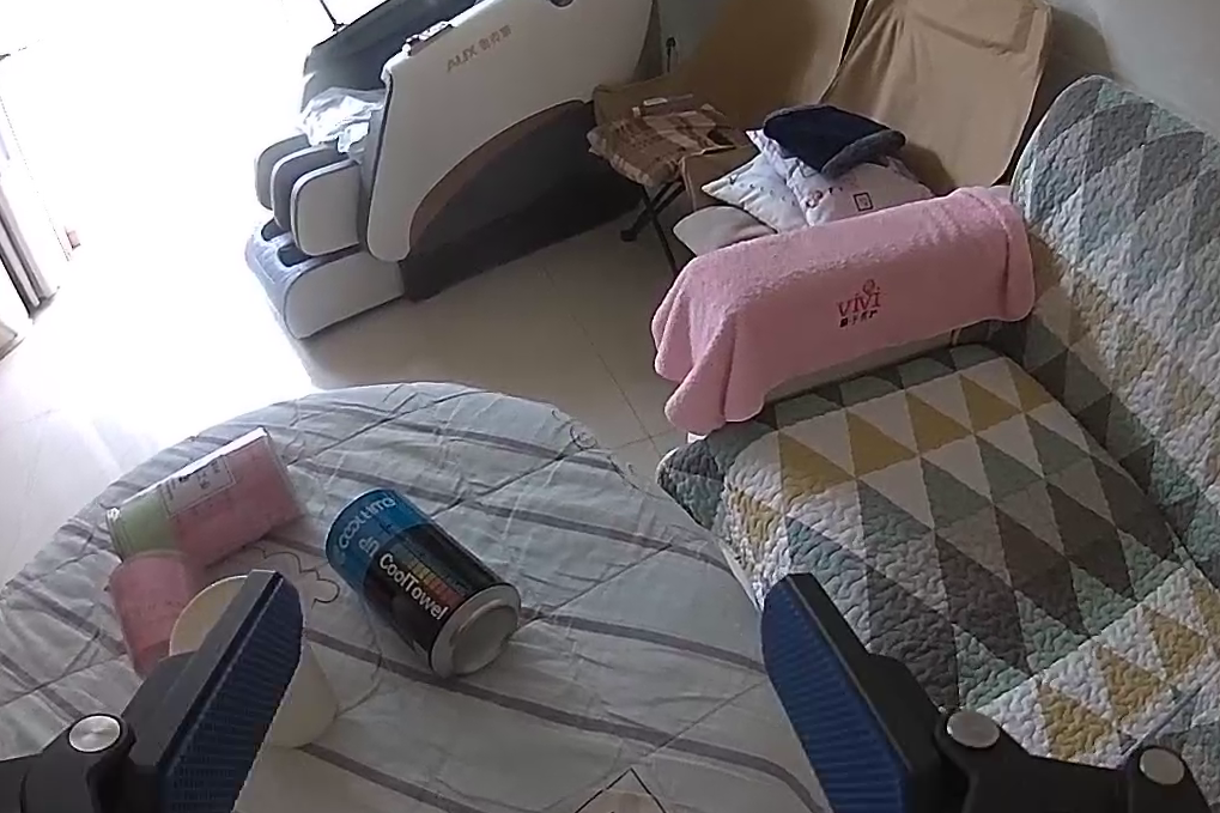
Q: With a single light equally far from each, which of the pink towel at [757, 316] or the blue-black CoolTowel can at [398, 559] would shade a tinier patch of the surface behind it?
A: the blue-black CoolTowel can
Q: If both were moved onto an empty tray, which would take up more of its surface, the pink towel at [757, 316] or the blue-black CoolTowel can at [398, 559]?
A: the pink towel
